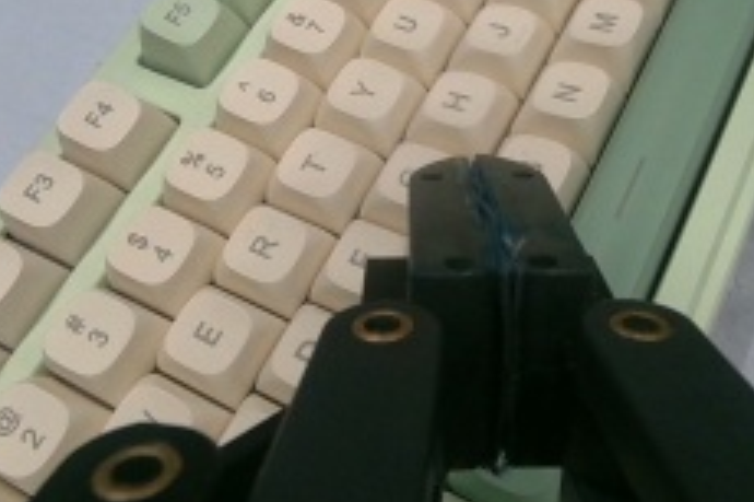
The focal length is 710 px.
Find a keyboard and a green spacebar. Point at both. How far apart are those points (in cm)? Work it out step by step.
Keyboard: pixel (562, 21), depth: about 15.0 cm
Green spacebar: pixel (634, 208), depth: about 12.4 cm
Offset in the image plane: about 4.2 cm
Depth offset = 15.0 - 12.4 = 2.6 cm
Distance = sqrt(offset in the image plane^2 + depth offset^2) = sqrt(4.2^2 + 2.6^2) = 4.9 cm
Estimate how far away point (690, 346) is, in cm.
7.1
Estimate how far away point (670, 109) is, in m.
0.13
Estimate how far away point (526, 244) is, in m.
0.08
